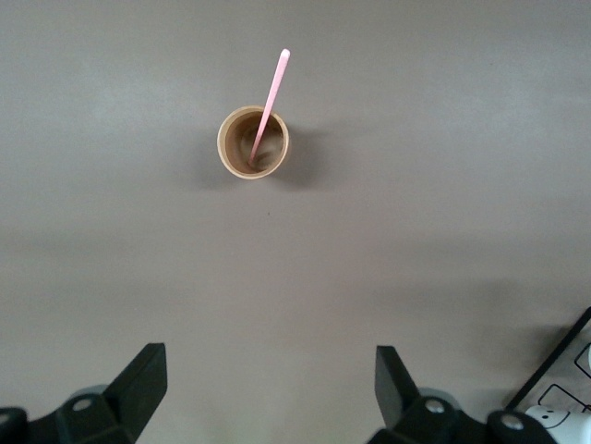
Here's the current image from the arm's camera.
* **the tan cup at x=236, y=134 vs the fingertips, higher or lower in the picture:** higher
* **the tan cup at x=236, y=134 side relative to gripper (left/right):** left
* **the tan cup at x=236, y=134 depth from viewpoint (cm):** 46.3
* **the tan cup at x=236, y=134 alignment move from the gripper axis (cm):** left 6.5, up 13.9
